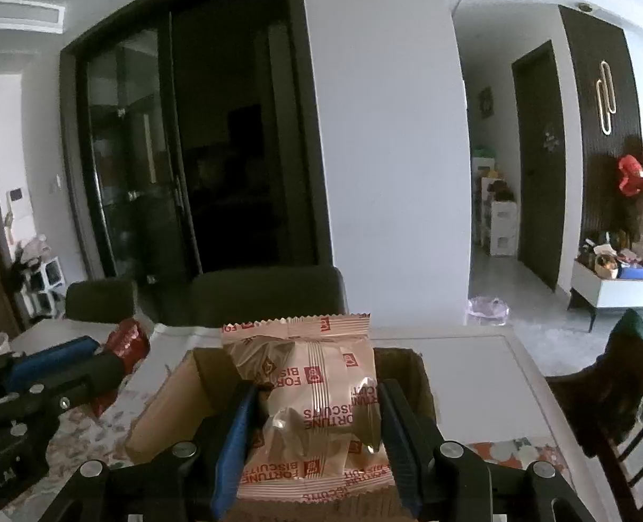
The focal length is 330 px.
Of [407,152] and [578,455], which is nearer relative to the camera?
[578,455]

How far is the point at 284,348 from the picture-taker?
0.12 metres

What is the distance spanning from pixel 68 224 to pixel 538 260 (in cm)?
372.5

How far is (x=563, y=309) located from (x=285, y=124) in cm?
225.0

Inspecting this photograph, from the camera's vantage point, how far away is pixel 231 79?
4.543ft

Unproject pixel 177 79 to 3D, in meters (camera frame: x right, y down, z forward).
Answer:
(-0.725, -0.958, 1.381)

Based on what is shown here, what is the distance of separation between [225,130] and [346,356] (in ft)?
5.20

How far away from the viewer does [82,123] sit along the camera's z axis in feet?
4.83

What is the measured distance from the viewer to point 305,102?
1.21 metres

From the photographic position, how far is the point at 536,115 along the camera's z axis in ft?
7.56

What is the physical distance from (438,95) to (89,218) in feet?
6.52

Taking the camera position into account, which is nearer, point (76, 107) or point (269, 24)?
point (269, 24)

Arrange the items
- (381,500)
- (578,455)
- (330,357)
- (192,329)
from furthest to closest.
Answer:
(192,329) → (578,455) → (381,500) → (330,357)

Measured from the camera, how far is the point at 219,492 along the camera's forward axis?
0.187 ft

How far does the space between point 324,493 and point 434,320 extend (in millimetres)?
1433

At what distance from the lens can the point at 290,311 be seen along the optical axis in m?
0.68

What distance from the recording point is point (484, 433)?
12.99 inches

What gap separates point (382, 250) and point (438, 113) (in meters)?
0.62

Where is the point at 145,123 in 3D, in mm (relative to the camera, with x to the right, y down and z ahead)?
(-924, -762, 1457)

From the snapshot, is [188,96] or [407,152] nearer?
[407,152]

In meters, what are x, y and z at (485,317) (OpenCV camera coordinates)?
(0.862, 0.276, 1.542)

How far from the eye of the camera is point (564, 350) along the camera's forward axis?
4.916ft

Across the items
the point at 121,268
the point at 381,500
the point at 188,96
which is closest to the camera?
the point at 381,500
